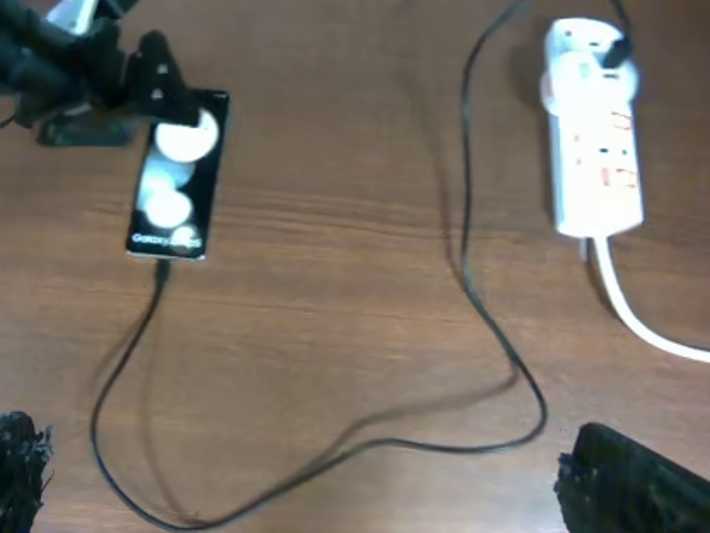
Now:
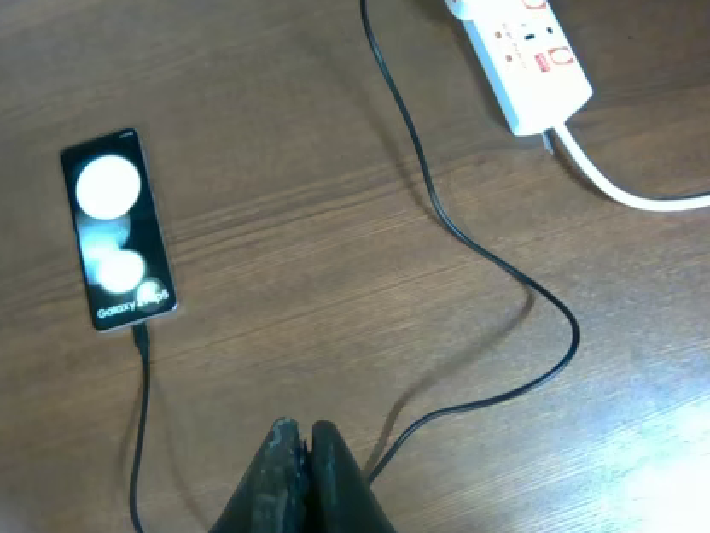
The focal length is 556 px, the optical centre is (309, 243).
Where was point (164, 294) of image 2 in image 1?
[197, 243]
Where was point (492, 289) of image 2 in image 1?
[483, 355]
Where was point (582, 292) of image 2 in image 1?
[563, 392]
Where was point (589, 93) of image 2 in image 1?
[639, 220]
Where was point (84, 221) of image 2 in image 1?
[155, 154]
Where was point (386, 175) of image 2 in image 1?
[431, 220]
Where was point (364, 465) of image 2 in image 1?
[308, 462]
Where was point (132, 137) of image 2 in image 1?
[224, 100]
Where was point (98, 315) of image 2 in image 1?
[133, 237]
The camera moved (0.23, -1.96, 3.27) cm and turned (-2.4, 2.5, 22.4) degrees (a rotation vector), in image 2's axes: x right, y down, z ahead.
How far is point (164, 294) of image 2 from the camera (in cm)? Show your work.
Match in image 1: (197, 243)
Lens distortion: small
With the camera's turn undone = (197, 243) rotated by (2.4, -2.5, -22.4) degrees = (176, 268)
Shift in y = 268 - 294 = -26 px
Pixels from centre = 268 - 243 = 25 px
Depth = (focal length * move down - pixels from centre * move ahead) / shift = (556 * (-1.96) - 25 * 3.27) / (-26) = (-1089.76 - 81.75) / (-26) = -1171.51 / (-26) = 45.1 cm
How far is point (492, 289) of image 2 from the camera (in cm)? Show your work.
Match in image 1: (483, 355)
Lens distortion: small
With the camera's turn undone = (483, 355) rotated by (2.4, -2.5, -22.4) degrees = (481, 262)
Shift in y = 262 - 289 = -27 px
Pixels from centre = 262 - 243 = 19 px
Depth = (focal length * move down - pixels from centre * move ahead) / shift = (556 * (-1.96) - 19 * 3.27) / (-27) = (-1089.76 - 62.13) / (-27) = -1151.89 / (-27) = 42.7 cm
